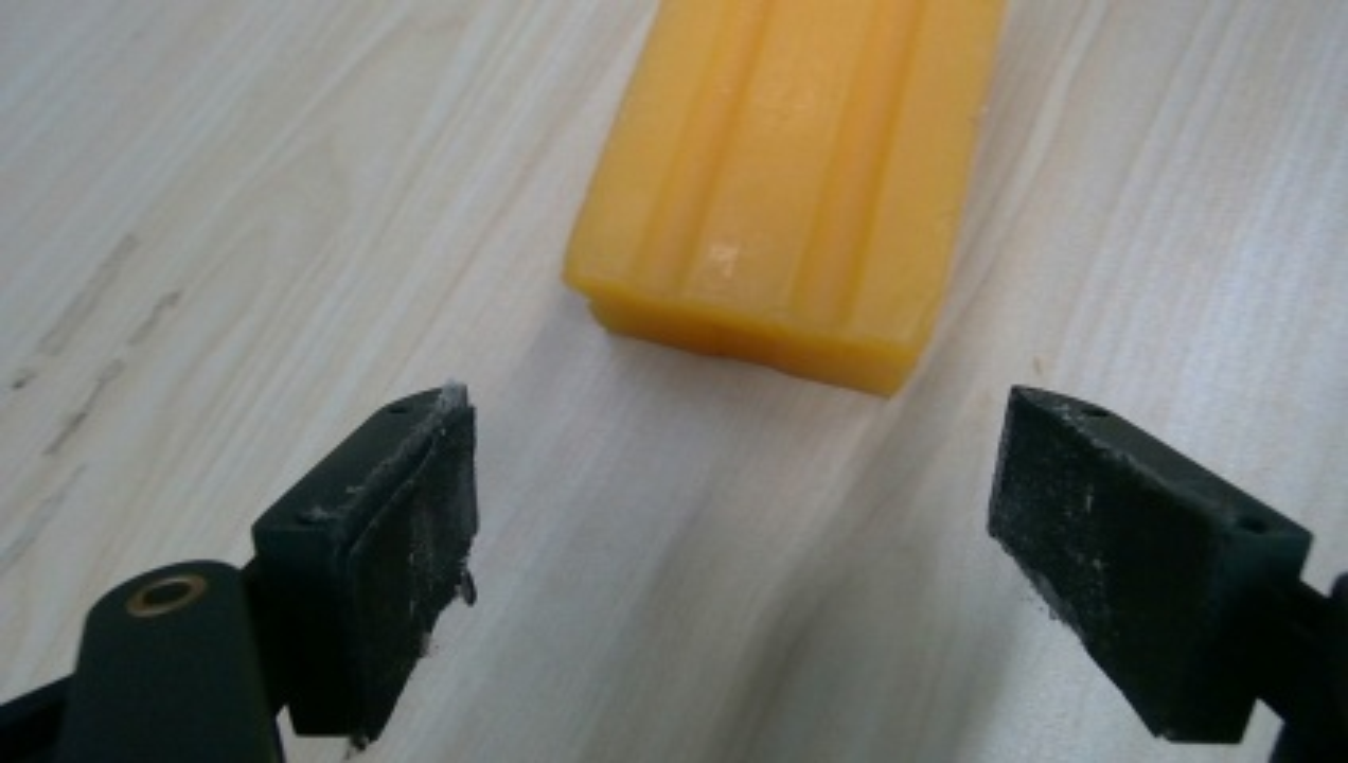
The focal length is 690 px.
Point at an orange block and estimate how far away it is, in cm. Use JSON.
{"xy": [796, 176], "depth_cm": 13.0}
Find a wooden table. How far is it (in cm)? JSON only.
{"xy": [240, 192], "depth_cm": 19.4}
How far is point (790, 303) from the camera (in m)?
0.124
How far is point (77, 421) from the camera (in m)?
0.180
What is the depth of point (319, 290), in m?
0.179
